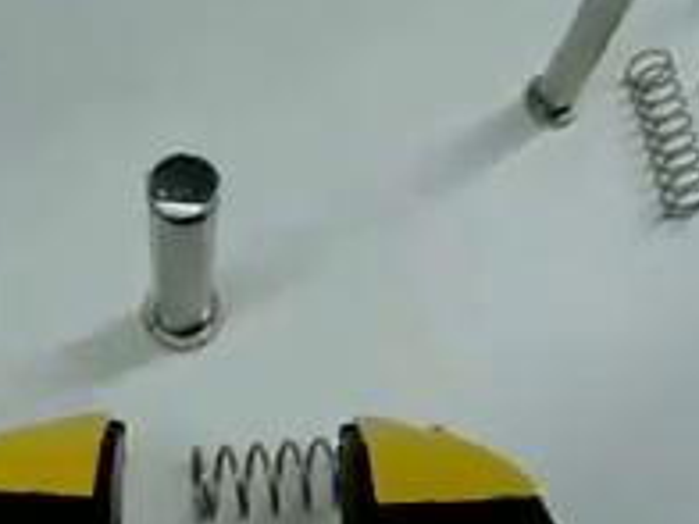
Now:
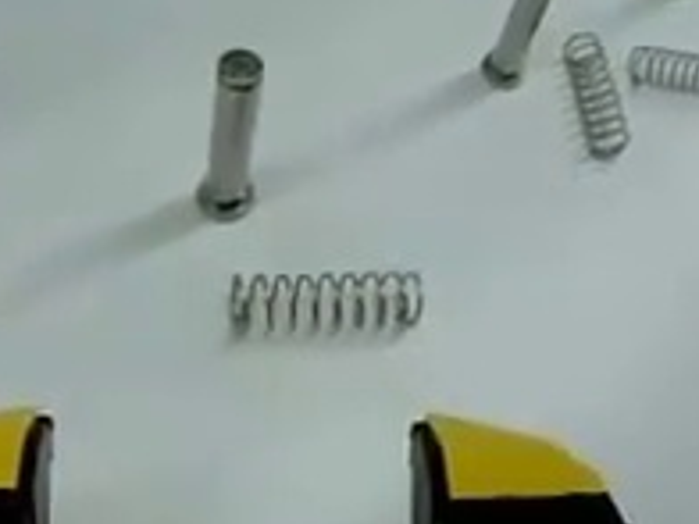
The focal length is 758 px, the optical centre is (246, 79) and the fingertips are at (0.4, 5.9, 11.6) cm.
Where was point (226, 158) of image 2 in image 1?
[178, 276]
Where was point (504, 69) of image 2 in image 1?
[555, 102]
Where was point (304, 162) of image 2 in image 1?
[295, 252]
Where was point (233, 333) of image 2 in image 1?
[201, 510]
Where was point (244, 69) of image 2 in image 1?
[190, 184]
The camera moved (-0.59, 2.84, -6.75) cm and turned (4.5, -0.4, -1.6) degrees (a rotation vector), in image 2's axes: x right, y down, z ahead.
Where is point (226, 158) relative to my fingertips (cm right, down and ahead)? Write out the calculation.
Same point in image 1: (178, 276)
Lens distortion: small
With the camera's turn undone = (178, 276) rotated by (-4.5, 0.4, 1.6) degrees = (175, 339)
Parallax in y = 339 − 158 = 181 px
Pixels from centre = 339 − 79 = 260 px
Depth = (focal length × move down − pixels from centre × move ahead) / parallax = (758 × 2.84 − 260 × (-6.75)) / 181 = (2152.72 − (-1755)) / 181 = 3907.72 / 181 = 21.6 cm
Right of the camera = (x − centre x) × depth / focal length = (226 − 246) × 21.6 / 758 = -0.6 cm
Down from the camera = (y − centre y) × depth / focal length = (158 − 79) × 21.6 / 758 = 2.3 cm
From the fingertips = (right, down, depth) − fingertips = (-0.6, 2.3, 21.6) − (0.4, 5.9, 11.6) = (-1.0, -3.6, 10.0) cm
Would the fingertips close on that exact spot? no
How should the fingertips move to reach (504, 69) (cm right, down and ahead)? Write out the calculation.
Same point in image 1: (555, 102)
Lens distortion: significant, but it mostly cancels in the depth
With the camera's turn undone = (555, 102) rotated by (-4.5, 0.4, 1.6) degrees = (561, 171)
Parallax in y = 171 − 69 = 102 px
Pixels from centre = 171 − 79 = 92 px
Depth = (focal length × move down − pixels from centre × move ahead) / parallax = (758 × 2.84 − 92 × (-6.75)) / 102 = (2152.72 − (-621)) / 102 = 2773.72 / 102 = 27.2 cm
Right of the camera ≈ 9.7 cm
Down from the camera ≈ -0.4 cm
From the fingertips = (right, down, depth) − fingertips = (9.7, -0.4, 27.2) − (0.4, 5.9, 11.6) = (9.3, -6.3, 15.6) cm
Would the fingertips close on that exact spot? no
